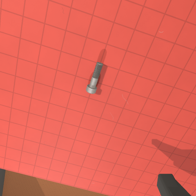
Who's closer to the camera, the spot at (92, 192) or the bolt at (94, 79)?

bolt at (94, 79)

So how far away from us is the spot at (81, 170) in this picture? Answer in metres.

0.373

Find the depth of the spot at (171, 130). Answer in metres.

0.324

